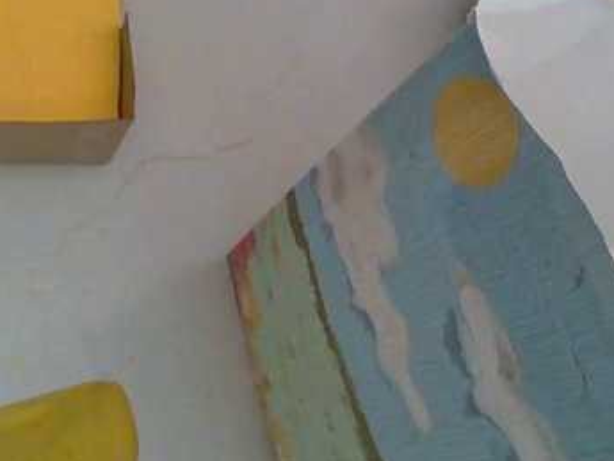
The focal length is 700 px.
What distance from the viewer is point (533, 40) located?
0.185 meters

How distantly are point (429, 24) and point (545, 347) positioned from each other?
0.391 meters

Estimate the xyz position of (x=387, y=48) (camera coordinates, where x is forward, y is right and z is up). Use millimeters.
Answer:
(496, 58, 132)

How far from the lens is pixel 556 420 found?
185mm

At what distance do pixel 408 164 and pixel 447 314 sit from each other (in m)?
0.049

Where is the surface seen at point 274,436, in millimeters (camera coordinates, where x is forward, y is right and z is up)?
(375, -15, -104)

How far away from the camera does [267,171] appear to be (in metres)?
0.427

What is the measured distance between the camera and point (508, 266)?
0.190 m

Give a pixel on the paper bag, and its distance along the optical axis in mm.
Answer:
(449, 299), 217 mm

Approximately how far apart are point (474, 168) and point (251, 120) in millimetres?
256

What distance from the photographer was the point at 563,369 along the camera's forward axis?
0.589 ft

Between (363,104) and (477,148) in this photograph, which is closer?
(477,148)

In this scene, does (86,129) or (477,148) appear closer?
(477,148)

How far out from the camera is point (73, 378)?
353 mm

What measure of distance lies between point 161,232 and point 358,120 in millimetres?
155

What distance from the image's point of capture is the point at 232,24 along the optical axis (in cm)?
44.4

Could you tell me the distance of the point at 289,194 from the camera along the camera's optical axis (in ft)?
1.021

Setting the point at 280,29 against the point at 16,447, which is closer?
the point at 16,447
